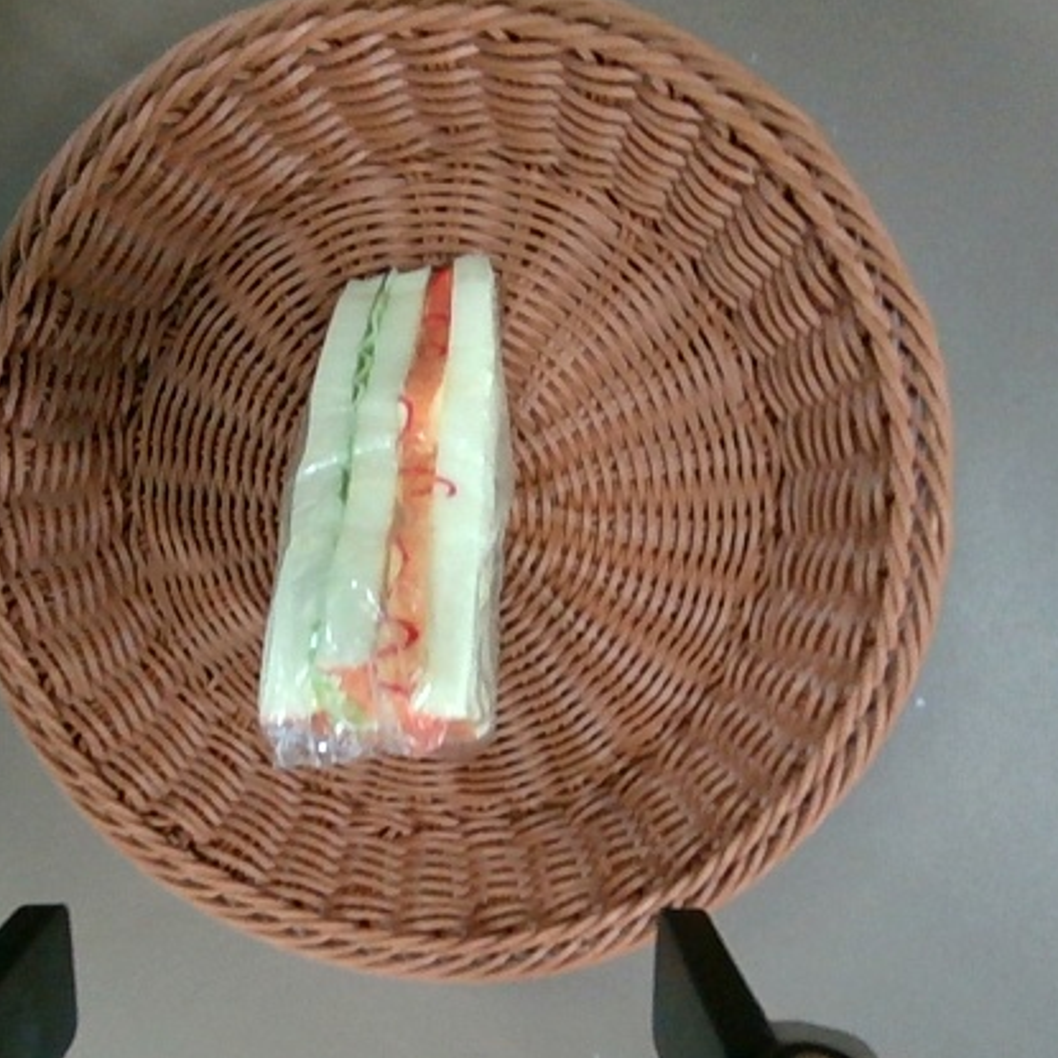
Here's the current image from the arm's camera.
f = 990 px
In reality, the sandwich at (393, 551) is six centimetres wide.
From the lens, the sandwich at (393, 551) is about twenty-four centimetres away.
